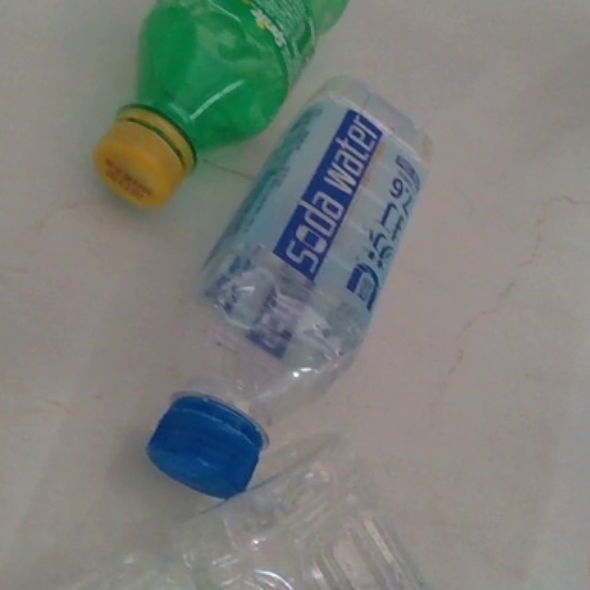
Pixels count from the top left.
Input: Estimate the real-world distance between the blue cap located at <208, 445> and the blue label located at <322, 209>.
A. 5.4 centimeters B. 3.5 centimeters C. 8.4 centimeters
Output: C
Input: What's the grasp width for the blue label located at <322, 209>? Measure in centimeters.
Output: 1.6 centimeters
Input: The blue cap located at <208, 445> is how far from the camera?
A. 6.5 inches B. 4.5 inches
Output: A
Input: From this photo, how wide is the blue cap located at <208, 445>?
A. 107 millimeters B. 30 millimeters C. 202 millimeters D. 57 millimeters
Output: B
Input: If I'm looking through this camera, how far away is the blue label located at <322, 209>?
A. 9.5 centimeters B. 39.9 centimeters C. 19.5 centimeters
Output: C
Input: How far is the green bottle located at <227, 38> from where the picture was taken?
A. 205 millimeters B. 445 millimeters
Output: A
